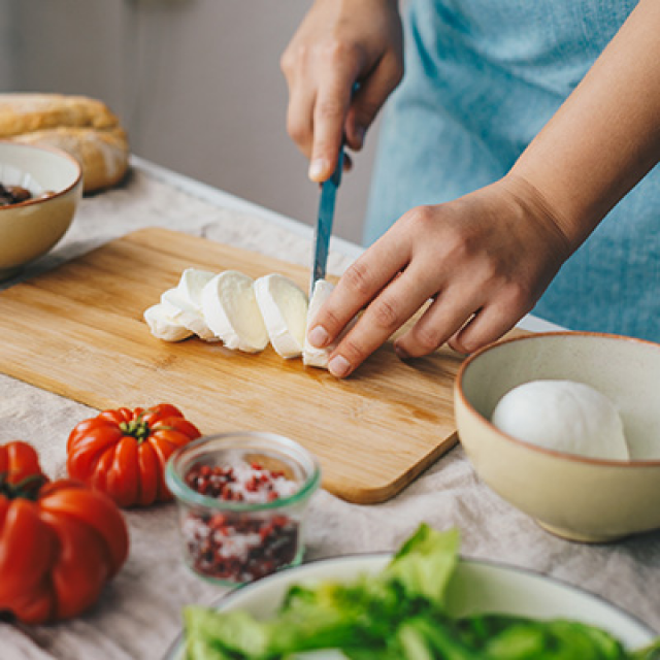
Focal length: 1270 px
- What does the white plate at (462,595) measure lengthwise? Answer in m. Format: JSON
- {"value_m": 0.218}
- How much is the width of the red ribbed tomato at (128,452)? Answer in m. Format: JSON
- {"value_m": 0.074}
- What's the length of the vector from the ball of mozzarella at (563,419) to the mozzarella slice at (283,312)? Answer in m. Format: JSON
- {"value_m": 0.271}
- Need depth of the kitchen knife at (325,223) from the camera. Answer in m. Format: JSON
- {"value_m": 0.967}
